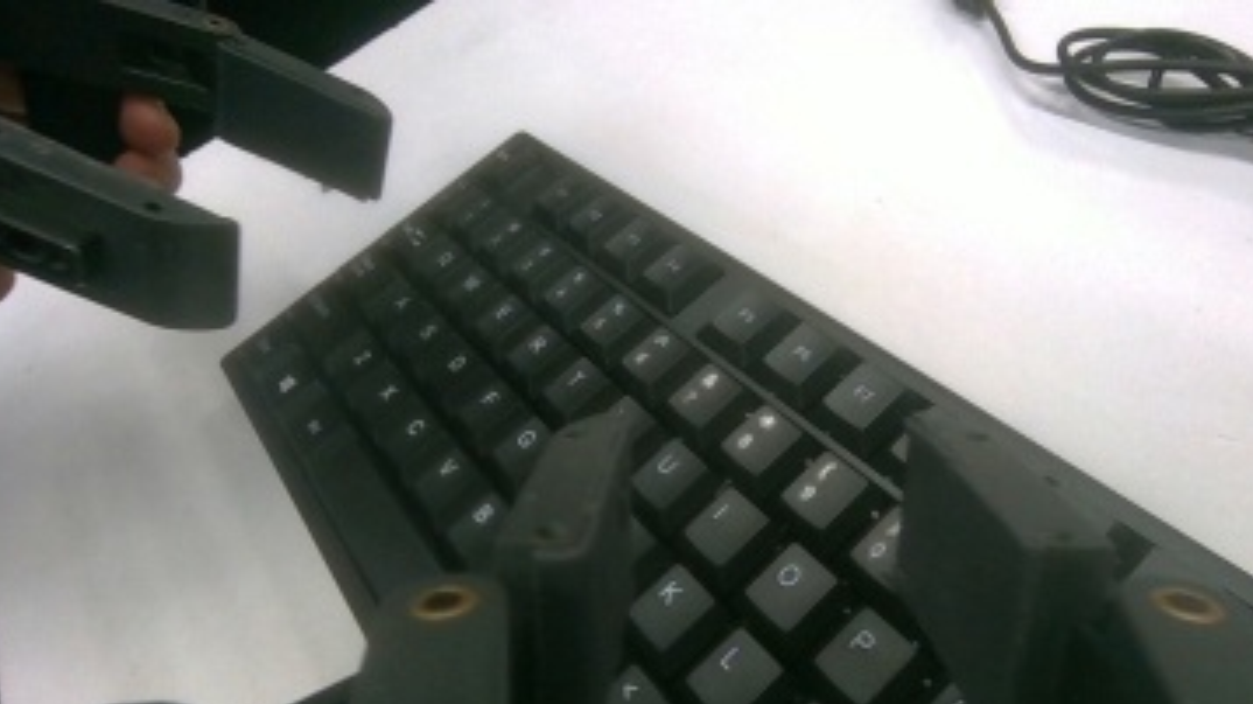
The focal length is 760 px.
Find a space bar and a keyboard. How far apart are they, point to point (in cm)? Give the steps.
Space bar: at (393, 555), depth: about 17.7 cm
Keyboard: at (537, 309), depth: about 21.3 cm
Offset in the image plane: about 6.8 cm
Depth offset = 21.3 - 17.7 = 3.6 cm
Total distance = sqrt(offset in the image plane^2 + depth offset^2) = sqrt(6.8^2 + 3.6^2) = 7.7 cm
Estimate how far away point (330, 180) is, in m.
0.191
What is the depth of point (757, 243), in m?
0.233
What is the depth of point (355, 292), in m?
0.239
